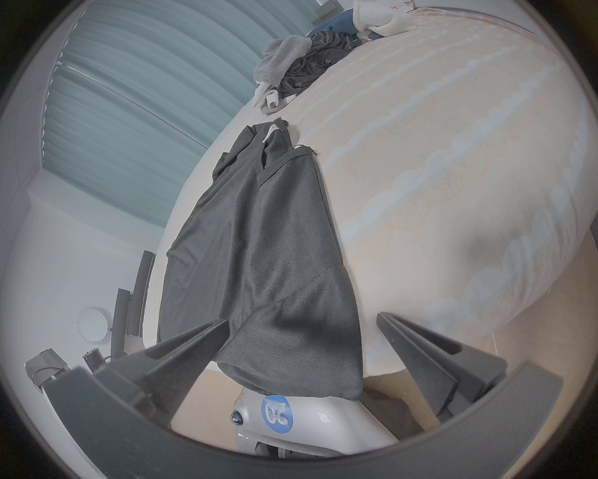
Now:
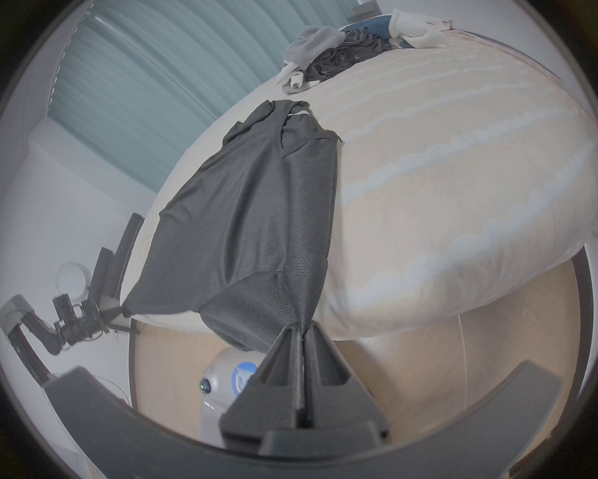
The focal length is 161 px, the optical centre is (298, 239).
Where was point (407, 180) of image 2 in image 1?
[409, 209]
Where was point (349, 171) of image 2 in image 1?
[339, 205]
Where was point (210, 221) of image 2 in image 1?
[210, 267]
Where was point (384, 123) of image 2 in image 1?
[370, 134]
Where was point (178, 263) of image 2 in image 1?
[189, 311]
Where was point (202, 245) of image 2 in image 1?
[207, 293]
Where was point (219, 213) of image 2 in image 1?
[217, 258]
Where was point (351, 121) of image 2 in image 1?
[334, 137]
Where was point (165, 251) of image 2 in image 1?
[176, 296]
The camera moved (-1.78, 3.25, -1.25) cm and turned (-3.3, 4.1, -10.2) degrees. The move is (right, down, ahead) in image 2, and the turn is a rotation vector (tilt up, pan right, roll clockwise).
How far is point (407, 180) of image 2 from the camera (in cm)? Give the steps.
Match in image 1: (409, 209)
Lens distortion: too large to triangulate
Estimated depth ≈ 10.3 cm
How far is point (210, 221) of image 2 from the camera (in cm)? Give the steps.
Match in image 1: (210, 267)
Lens distortion: too large to triangulate
Estimated depth ≈ 23.5 cm
